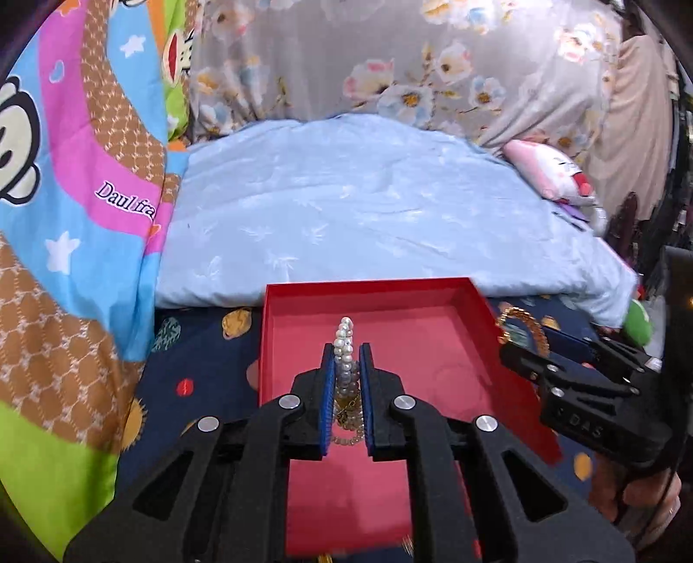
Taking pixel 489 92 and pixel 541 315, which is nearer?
pixel 541 315

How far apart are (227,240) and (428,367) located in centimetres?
29.3

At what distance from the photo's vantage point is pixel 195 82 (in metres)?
0.572

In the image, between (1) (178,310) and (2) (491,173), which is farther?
(2) (491,173)

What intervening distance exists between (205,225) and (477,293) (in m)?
0.376

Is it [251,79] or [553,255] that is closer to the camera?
[553,255]

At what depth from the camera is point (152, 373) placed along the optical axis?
0.219 meters

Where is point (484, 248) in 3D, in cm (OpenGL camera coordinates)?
(22.6, 5.4, -39.5)

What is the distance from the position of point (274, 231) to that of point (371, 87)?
2.567 feet

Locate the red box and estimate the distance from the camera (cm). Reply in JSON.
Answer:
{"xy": [433, 346], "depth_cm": 28.5}

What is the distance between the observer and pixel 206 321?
0.278m

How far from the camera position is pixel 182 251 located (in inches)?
11.88

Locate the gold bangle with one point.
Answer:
(522, 323)

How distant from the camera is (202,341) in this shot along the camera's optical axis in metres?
0.259

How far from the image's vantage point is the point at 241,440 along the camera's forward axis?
0.199 ft

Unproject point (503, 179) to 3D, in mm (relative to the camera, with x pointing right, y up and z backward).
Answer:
(556, 364, -779)

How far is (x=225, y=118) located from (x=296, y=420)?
106.2 centimetres

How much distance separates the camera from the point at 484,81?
714 mm

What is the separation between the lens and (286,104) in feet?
2.619

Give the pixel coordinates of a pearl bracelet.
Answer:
(345,341)
